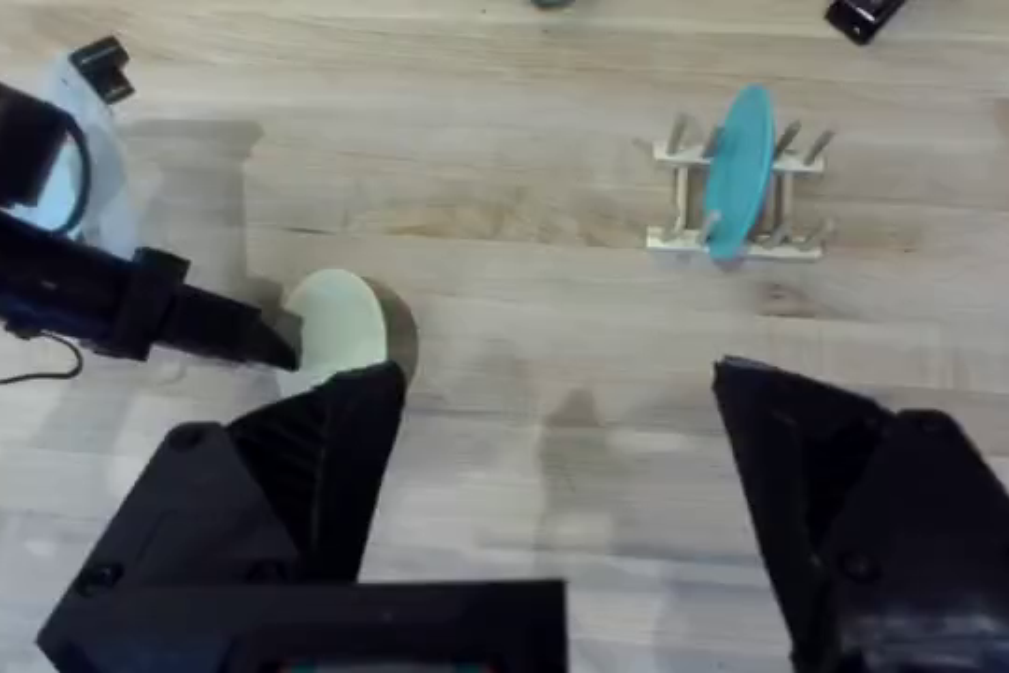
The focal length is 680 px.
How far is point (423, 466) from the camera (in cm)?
50.1
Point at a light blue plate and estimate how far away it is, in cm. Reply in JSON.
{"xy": [742, 159], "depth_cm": 44.0}
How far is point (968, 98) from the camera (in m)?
0.527
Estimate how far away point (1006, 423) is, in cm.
48.7
